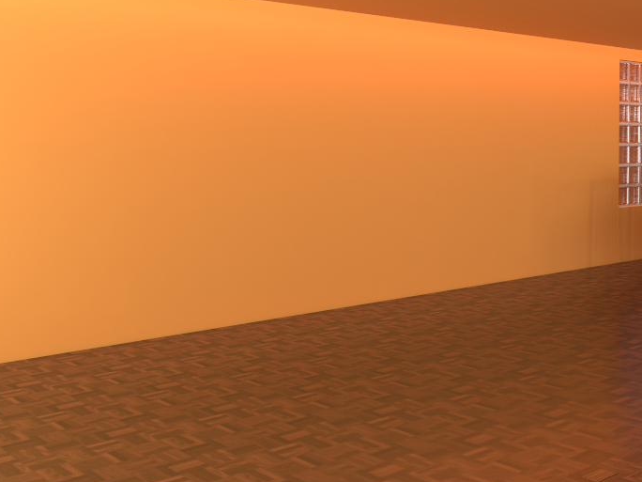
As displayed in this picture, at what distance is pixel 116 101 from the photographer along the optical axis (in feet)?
13.5

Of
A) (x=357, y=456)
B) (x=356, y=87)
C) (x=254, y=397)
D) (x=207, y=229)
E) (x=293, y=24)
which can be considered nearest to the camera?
(x=357, y=456)

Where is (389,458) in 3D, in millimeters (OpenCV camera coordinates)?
(207, 655, 2533)

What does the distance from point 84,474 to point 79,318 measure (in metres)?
1.73

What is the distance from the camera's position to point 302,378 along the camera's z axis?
3490 mm

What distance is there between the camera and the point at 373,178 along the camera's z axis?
17.3 ft

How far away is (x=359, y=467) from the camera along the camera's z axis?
2.46m

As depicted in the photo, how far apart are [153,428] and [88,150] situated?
5.60ft

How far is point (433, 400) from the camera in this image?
10.3ft

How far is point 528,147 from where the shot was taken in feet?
20.7

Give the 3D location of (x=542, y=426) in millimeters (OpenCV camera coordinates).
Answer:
(738, 618, 2833)

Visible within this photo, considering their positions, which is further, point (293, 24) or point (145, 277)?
point (293, 24)

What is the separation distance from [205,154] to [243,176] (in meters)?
0.28

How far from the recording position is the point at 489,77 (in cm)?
598

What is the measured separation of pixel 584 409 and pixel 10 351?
8.27ft

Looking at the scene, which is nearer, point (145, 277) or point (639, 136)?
point (145, 277)

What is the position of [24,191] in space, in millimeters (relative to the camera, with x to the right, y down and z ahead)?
(-1385, -232, 3837)

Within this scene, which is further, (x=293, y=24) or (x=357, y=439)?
(x=293, y=24)

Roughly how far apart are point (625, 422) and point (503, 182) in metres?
3.45

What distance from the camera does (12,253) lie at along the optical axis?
3.82 meters

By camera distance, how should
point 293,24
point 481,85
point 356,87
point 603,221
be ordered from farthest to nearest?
point 603,221 > point 481,85 > point 356,87 > point 293,24

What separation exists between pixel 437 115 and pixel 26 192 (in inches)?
114

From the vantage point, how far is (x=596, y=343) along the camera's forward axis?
409 centimetres
